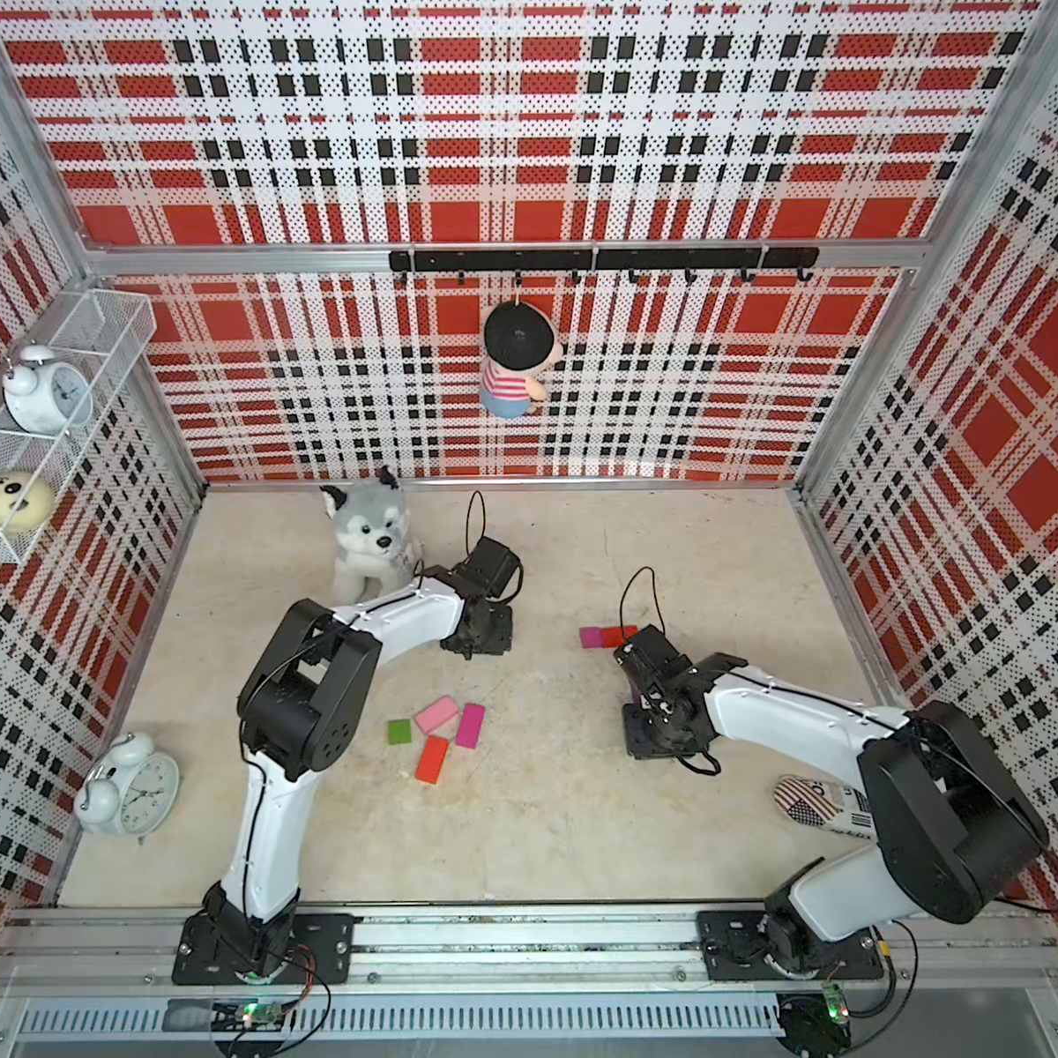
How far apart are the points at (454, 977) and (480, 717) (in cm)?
31.7
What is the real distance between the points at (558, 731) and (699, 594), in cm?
35.4
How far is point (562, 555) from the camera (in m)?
1.134
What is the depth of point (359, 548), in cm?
95.4
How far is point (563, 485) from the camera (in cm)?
130.9
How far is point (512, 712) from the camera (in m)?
0.945
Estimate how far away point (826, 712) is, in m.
0.536
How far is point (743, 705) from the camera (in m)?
0.602
